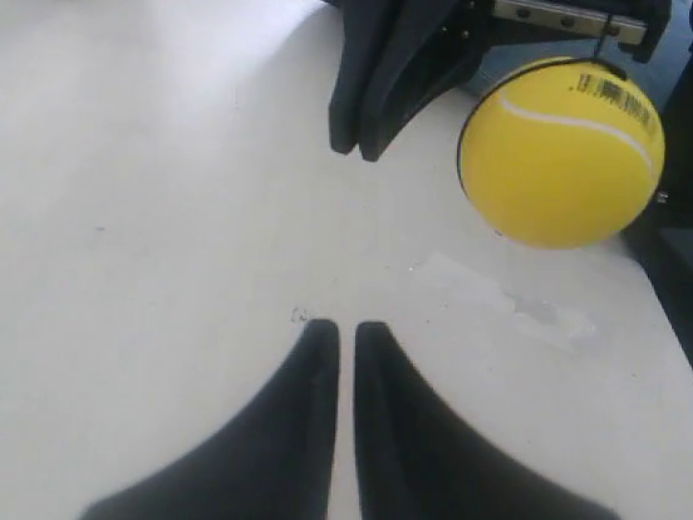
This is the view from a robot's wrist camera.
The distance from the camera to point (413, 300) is 347 millimeters.
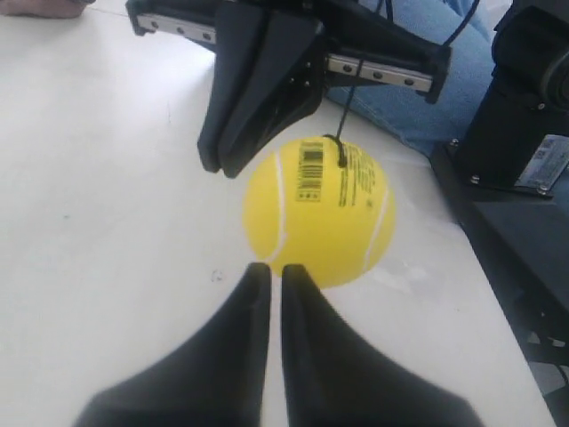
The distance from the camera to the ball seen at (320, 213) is 133 millimeters.
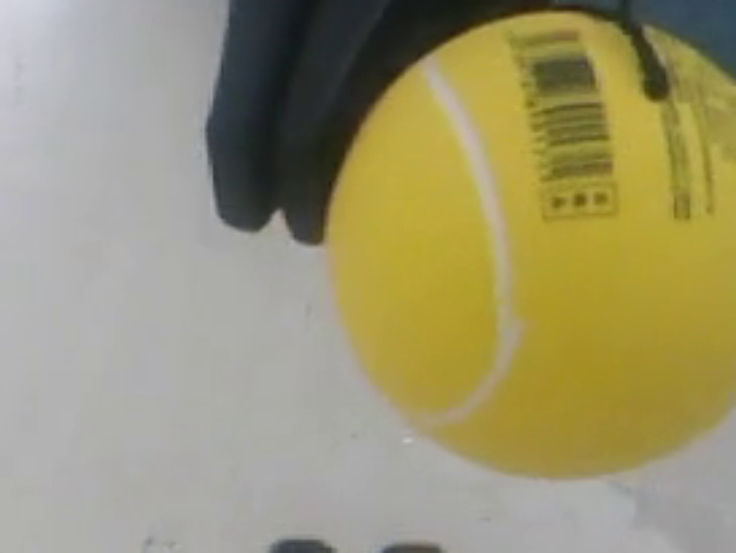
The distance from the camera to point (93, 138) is 445 millimeters.
